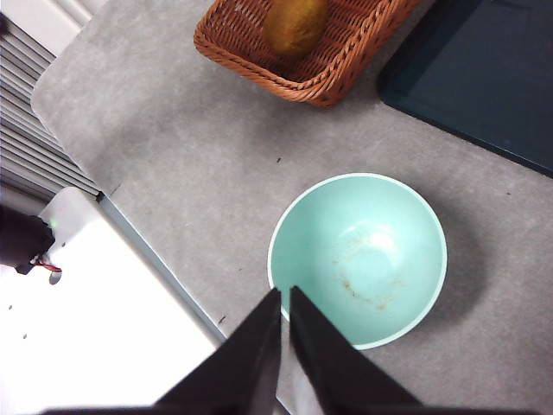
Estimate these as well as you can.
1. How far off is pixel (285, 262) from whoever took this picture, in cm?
29.2 centimetres
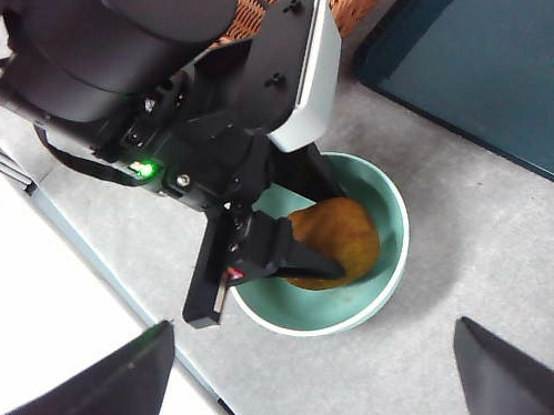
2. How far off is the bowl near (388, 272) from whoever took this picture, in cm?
30.9 centimetres
